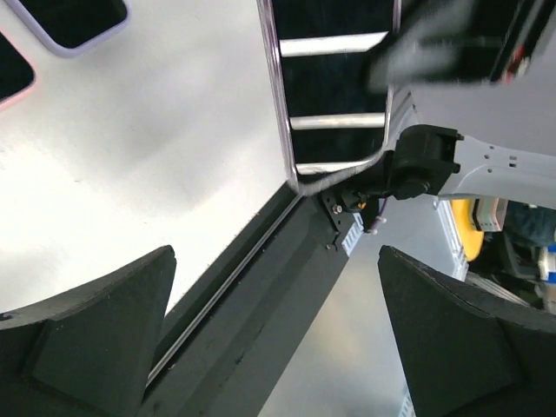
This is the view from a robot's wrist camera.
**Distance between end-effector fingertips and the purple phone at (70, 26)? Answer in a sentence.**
From the fingertips, the distance to the purple phone at (70, 26) comes to 23.5 centimeters.

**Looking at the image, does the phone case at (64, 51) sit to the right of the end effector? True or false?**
False

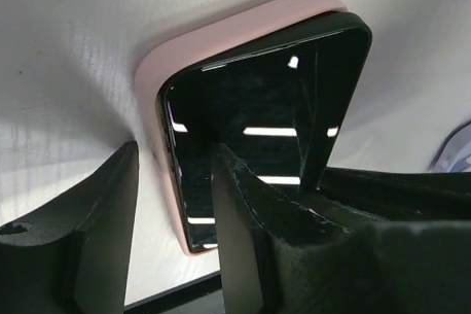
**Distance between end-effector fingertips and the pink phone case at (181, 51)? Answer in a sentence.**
From the fingertips, the distance to the pink phone case comes to 4.5 centimeters.

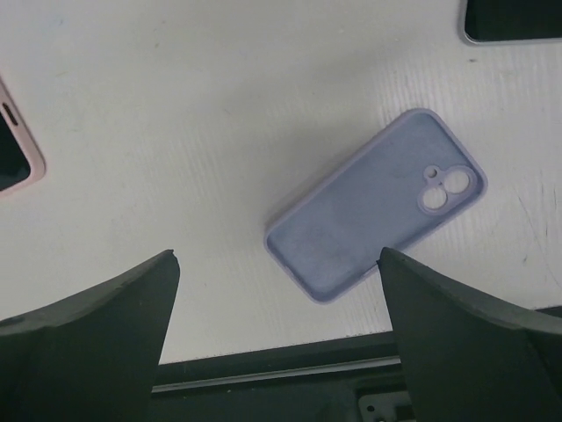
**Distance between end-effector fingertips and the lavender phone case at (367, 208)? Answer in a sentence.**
From the fingertips, the distance to the lavender phone case at (367, 208) comes to 12.0 centimeters.

